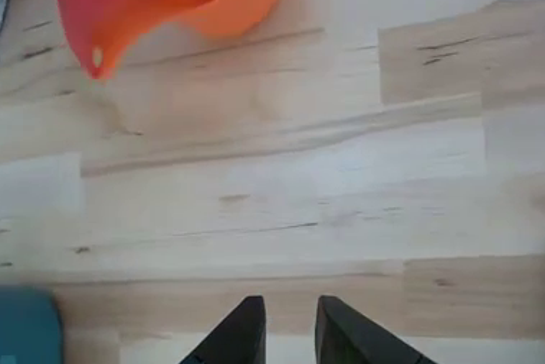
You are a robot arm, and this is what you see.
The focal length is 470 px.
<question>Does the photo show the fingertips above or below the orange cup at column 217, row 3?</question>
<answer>below</answer>
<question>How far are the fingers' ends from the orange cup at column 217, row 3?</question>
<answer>21.0 centimetres</answer>
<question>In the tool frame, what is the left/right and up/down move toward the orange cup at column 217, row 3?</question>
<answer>left: 2.7 centimetres / up: 8.7 centimetres</answer>
